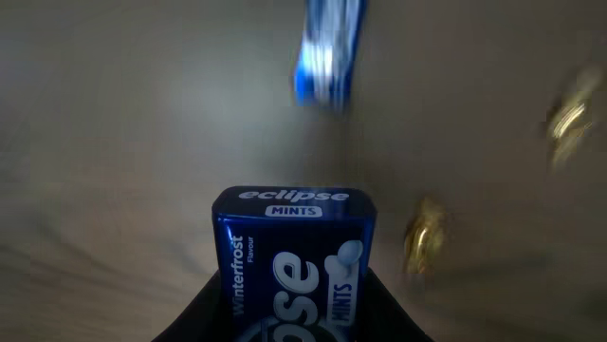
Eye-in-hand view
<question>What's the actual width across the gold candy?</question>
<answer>That'd be about 2.8 cm.</answer>
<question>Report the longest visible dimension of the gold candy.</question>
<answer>About 5.9 cm, I think.</answer>
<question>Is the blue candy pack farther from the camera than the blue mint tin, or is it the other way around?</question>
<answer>The blue candy pack lies farther out.</answer>
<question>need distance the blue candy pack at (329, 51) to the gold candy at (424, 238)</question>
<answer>Looks like 15.7 cm.</answer>
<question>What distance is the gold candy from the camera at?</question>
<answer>Around 23.9 cm.</answer>
